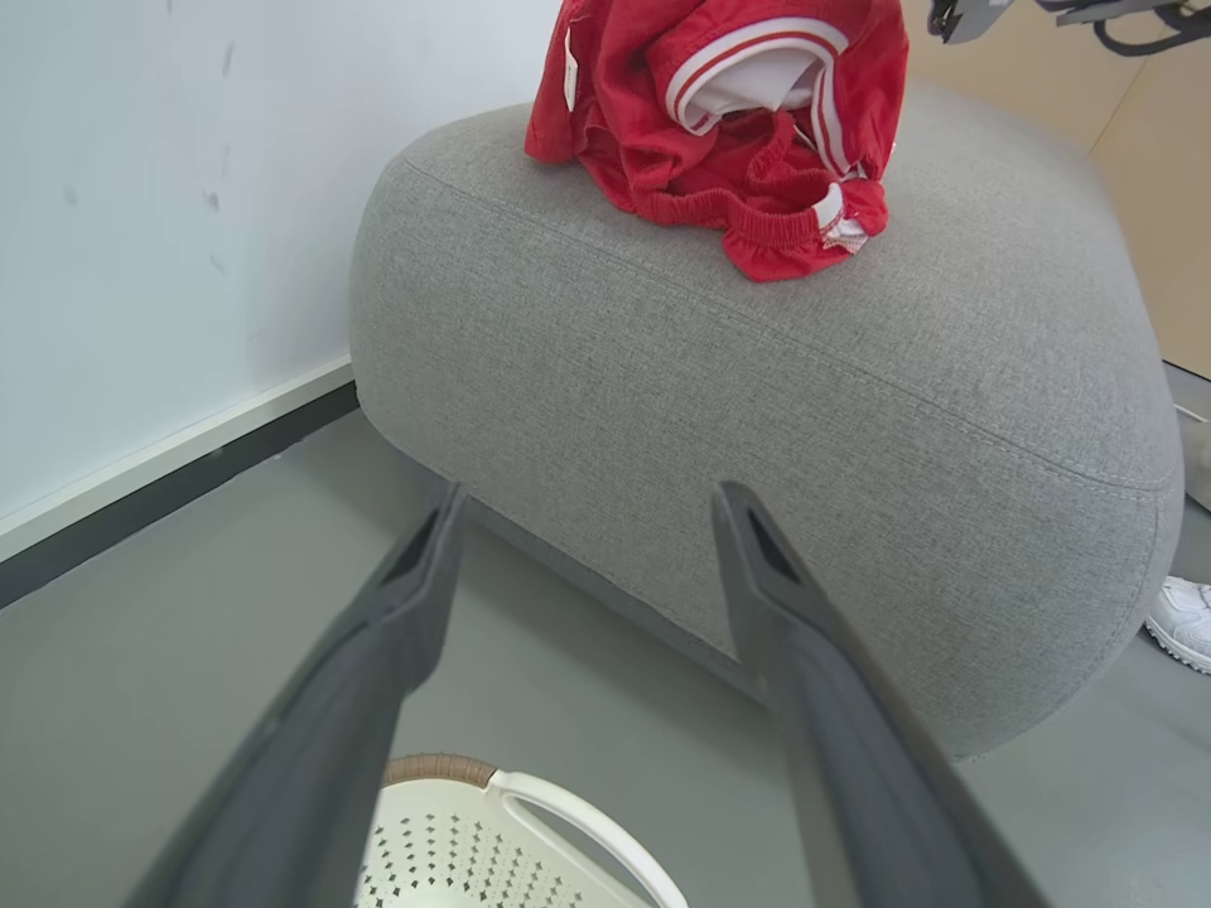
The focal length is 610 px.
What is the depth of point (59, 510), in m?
0.429
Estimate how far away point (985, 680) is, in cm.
33.1
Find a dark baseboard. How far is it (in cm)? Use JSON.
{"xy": [30, 554], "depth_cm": 42.8}
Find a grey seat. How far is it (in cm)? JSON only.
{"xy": [786, 378], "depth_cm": 32.3}
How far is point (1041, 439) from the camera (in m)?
0.295
